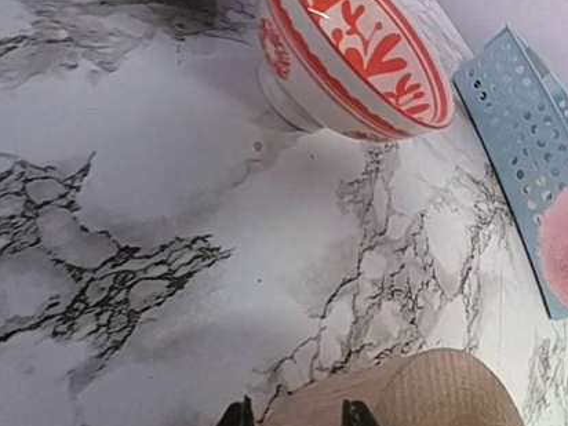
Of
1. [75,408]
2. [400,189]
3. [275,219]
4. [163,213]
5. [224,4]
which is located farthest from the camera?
[400,189]

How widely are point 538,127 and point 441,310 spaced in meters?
0.234

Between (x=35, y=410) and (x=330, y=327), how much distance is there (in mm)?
114

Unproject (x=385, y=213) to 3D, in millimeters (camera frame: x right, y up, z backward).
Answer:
(54, 0, -244)

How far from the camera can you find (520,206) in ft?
1.259

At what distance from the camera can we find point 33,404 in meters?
0.100

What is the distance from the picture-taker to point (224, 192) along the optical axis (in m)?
0.175

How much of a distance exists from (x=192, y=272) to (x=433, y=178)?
0.207 meters

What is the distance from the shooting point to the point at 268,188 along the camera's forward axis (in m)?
0.191

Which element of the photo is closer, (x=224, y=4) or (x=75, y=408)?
(x=75, y=408)

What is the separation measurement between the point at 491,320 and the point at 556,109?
0.207 metres

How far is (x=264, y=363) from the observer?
15.2cm

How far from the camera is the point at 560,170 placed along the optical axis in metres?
0.353

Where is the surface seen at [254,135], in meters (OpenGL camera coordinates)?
(-0.013, 0.034, -0.200)

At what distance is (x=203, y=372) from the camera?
13.6 cm

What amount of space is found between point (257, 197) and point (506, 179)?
0.994 feet

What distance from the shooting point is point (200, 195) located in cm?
16.7

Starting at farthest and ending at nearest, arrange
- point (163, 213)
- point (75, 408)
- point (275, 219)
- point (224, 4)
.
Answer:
point (224, 4), point (275, 219), point (163, 213), point (75, 408)

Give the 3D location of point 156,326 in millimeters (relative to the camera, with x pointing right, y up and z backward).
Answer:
(-38, -34, -133)

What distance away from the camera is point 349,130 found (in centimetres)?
18.8

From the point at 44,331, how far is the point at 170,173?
0.240 ft

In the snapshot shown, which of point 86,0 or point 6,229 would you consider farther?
point 86,0
